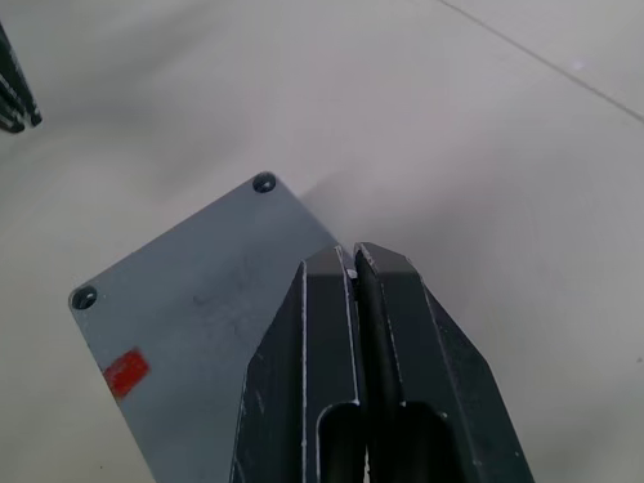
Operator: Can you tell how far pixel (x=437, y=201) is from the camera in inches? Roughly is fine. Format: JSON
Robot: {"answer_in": 8}
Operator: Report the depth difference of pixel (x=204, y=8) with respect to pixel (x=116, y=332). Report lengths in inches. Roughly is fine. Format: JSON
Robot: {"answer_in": 7}
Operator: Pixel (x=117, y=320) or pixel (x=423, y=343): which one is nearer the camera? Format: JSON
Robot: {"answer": "pixel (x=423, y=343)"}
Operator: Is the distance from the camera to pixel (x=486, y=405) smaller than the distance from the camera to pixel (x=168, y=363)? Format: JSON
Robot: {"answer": true}
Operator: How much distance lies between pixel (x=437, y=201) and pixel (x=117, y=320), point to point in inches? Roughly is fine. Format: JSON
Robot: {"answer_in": 5}
